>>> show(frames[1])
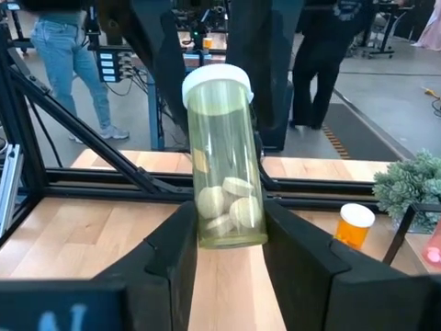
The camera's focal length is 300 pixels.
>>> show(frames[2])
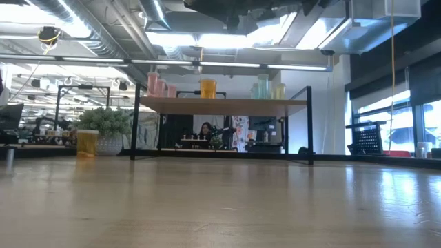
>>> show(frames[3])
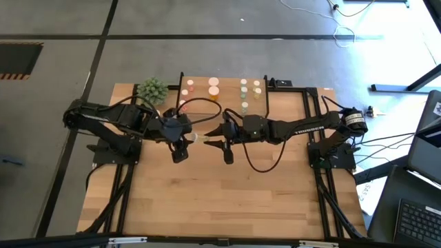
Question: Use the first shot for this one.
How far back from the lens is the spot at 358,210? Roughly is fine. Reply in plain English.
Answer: Close to 44 centimeters.

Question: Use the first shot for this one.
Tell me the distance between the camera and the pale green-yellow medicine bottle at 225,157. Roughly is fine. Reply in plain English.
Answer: Roughly 10 centimeters.

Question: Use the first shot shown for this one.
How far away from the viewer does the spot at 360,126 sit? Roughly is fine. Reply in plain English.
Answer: 304 centimeters or so.

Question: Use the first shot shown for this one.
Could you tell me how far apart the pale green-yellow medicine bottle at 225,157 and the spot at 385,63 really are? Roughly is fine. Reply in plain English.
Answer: roughly 603 centimeters

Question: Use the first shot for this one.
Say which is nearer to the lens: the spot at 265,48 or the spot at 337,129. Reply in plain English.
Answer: The spot at 265,48 is the nearer one.

